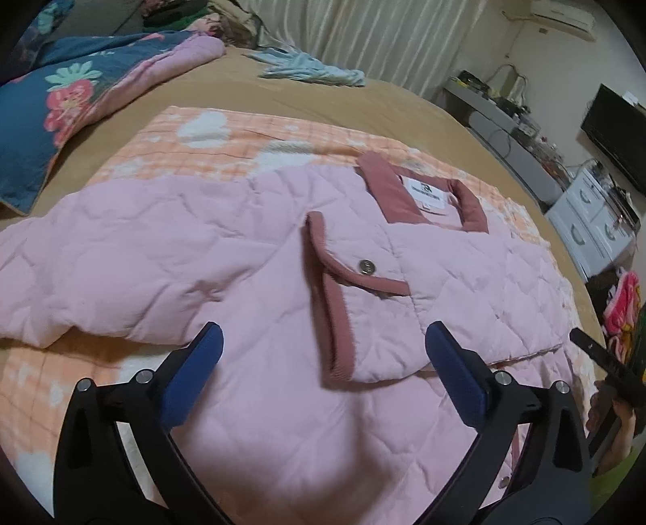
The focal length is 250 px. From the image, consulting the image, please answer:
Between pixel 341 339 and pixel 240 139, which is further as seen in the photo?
pixel 240 139

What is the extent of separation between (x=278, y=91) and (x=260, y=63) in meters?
0.46

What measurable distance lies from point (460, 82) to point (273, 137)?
2678 mm

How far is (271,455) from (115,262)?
15.9 centimetres

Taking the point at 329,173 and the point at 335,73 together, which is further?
the point at 335,73

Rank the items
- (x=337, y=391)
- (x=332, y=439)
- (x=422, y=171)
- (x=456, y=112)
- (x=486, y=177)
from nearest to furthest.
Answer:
(x=332, y=439), (x=337, y=391), (x=422, y=171), (x=486, y=177), (x=456, y=112)

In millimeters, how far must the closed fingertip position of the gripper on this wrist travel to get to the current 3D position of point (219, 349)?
56

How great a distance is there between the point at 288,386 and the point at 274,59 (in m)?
1.22

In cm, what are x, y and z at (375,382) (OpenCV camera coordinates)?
(3.8, 8.9, 15.8)

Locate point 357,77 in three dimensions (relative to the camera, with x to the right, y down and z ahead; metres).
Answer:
(0.150, -0.760, 0.844)

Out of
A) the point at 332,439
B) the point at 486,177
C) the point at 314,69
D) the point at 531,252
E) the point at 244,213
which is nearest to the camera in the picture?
the point at 332,439

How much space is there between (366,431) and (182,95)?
27.88 inches

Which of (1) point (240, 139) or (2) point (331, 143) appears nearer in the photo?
(1) point (240, 139)

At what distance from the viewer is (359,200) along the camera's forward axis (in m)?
0.29

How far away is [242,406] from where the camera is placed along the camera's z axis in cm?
12.3

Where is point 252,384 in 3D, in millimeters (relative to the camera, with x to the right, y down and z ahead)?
(-43, 78, 133)

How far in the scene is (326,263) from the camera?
179 mm

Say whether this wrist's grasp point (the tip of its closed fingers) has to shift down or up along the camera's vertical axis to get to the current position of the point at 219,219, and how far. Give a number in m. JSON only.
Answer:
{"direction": "up", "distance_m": 0.068}

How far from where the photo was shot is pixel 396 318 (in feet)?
0.56

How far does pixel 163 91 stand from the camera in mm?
449

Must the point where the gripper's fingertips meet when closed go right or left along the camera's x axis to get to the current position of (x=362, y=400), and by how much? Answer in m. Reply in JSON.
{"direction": "right", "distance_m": 0.028}

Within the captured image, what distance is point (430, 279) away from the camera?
20.4 centimetres

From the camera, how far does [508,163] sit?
4.383 ft

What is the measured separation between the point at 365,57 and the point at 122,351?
8.754 ft

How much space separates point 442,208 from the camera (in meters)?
0.35

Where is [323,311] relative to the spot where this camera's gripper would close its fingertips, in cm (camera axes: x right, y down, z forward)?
(0.1, 0.6, 5.3)

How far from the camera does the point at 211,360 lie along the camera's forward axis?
97mm
